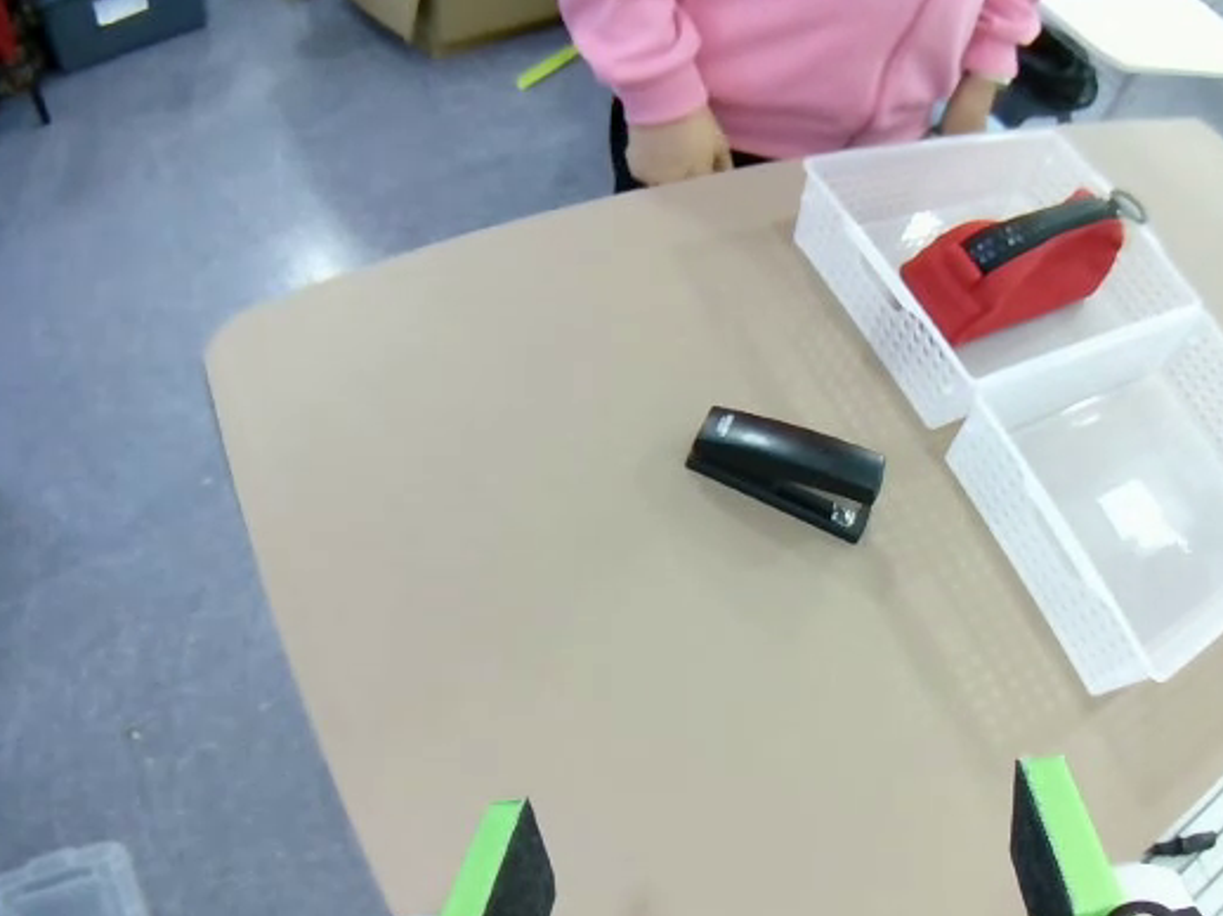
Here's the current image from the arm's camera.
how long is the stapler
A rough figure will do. Roughly 112 millimeters
